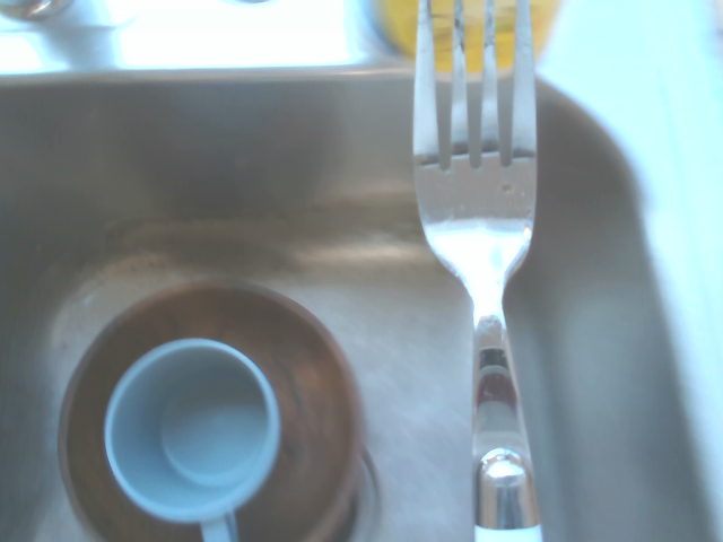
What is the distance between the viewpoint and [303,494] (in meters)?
0.405

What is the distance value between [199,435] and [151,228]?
0.482 ft

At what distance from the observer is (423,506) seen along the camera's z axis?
1.419ft

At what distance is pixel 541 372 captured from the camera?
42.8cm

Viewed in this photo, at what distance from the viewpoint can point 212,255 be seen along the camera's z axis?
0.470 metres

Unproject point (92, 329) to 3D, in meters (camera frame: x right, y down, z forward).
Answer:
(-0.179, 0.043, 0.457)

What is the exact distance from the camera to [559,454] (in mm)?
407

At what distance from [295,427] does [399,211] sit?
15.6cm

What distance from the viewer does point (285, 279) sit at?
0.468 m

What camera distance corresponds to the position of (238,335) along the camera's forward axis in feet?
1.405

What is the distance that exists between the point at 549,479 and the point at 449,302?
12.8cm

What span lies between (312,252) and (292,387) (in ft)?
0.326

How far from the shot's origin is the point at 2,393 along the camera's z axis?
417 millimetres

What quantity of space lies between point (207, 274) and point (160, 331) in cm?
6.0

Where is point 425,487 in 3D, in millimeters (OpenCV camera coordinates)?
(39, 141, 436)

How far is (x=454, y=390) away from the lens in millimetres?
452

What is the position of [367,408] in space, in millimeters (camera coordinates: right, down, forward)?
(3, 94, 448)

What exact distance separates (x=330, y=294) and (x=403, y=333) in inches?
2.23
